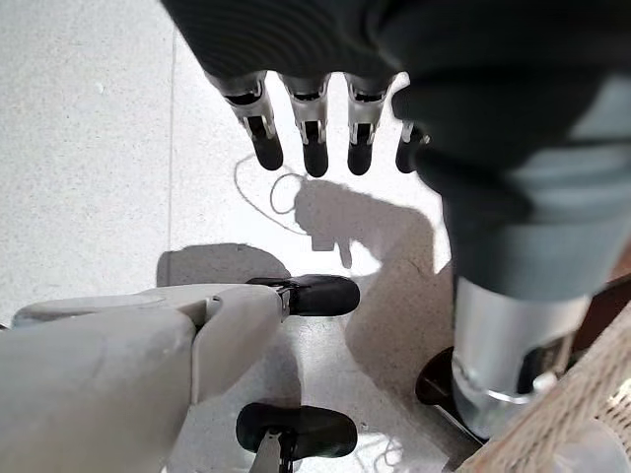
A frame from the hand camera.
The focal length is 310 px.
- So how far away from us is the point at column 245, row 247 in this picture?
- 51.5cm
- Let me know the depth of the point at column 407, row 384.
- 52.7cm
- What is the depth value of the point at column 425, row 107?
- 6.1cm
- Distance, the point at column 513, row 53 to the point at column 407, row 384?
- 55.5cm
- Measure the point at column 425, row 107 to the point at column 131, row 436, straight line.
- 17.0cm
